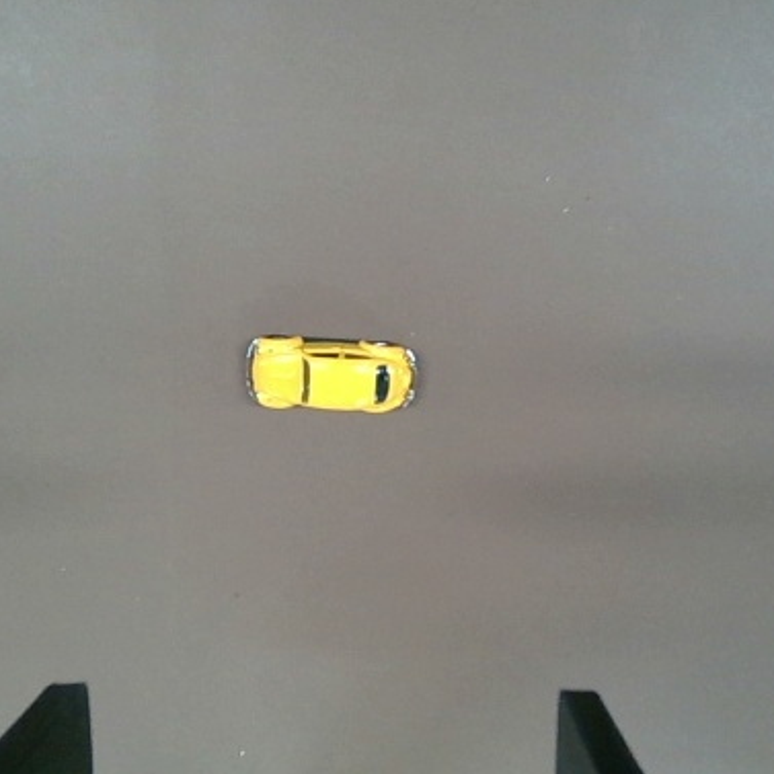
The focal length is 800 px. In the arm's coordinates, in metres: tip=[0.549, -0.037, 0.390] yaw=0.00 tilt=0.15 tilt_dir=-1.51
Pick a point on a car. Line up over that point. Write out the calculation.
Car: at (333, 376)
Spot straight below the gripper: (354, 363)
Gap right in the picture ≈ -0.013 m
Gap up in the picture ≈ -0.008 m
Picture right, in the arm's axes = (cos(yaw), sin(yaw)) = (cos(0.00), sin(0.00)) = (1.000, 0.000)
Picture up, in the arm's axes = (-sin(yaw), cos(yaw)) = (0.000, 1.000)
Move = gap right * picture right + gap up * picture up = -0.013 * (1.000, 0.000) + (-0.008) * (0.000, 1.000) = (-0.013, -0.008) m
Goal = tip + move = (0.549, -0.037) + (-0.013, -0.008) = (0.536, -0.045) m
Length of the move = sqrt((-0.013)^2 + (-0.008)^2) = 0.015 m
Lined up already (within 0.02 m)? 0.015 < 0.02, so yes
